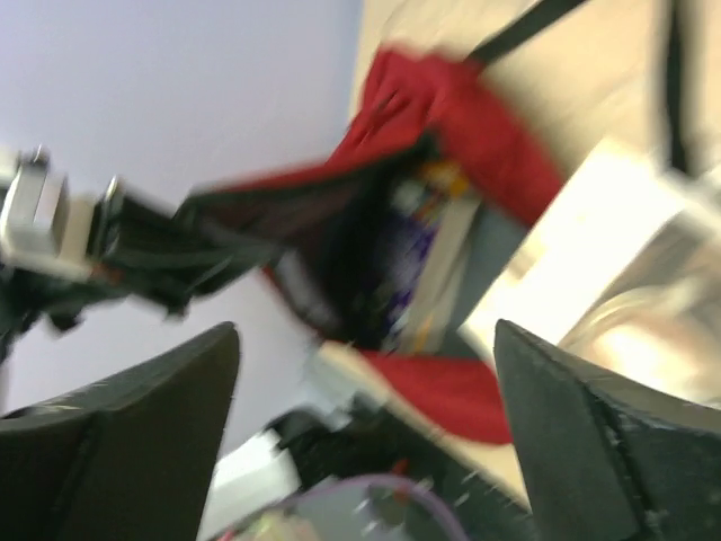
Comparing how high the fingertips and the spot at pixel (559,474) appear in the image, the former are higher.
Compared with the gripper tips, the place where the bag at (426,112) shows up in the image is higher.
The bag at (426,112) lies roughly 31.0 centimetres from the fingertips.
